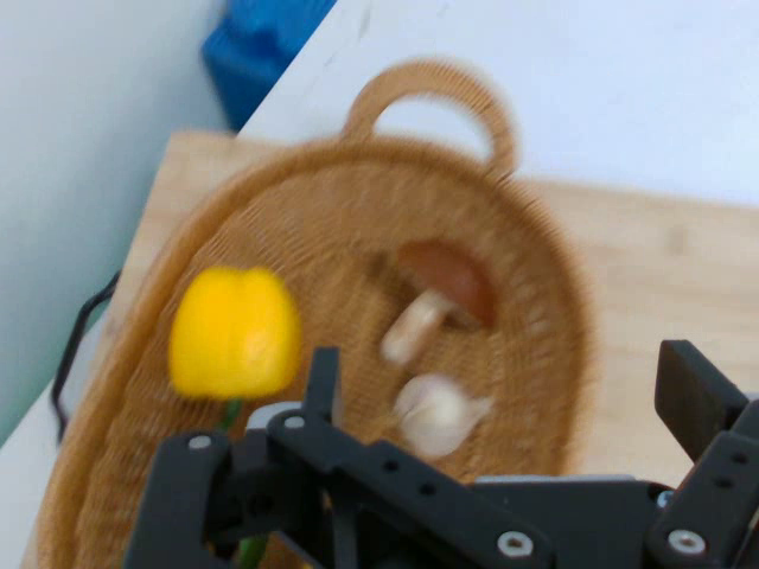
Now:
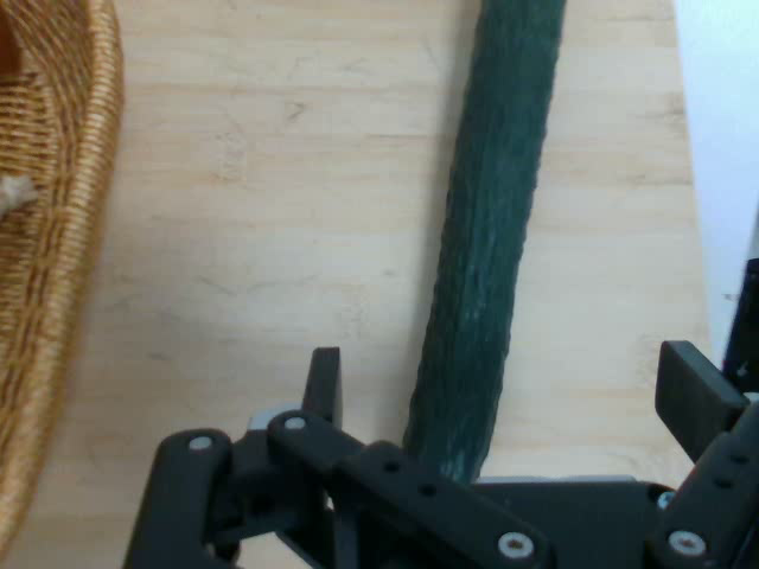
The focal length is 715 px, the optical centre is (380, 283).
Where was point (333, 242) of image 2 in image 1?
hidden
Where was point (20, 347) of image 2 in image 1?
hidden
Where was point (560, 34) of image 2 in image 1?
out of view
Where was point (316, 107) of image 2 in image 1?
hidden
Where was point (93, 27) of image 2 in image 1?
[588, 323]
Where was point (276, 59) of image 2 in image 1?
[656, 332]
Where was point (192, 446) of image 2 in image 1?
on the gripper
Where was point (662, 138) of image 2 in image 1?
out of view
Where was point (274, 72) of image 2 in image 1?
[654, 341]
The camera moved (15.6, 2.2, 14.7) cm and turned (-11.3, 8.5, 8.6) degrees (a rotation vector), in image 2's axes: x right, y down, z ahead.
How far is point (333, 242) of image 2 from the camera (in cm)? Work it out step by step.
Same point in image 1: hidden, so can't triangulate
Depth by eye ≈ 33.1 cm
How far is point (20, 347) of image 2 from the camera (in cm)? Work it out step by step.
Same point in image 1: hidden, so can't triangulate
Depth by eye ≈ 30.3 cm
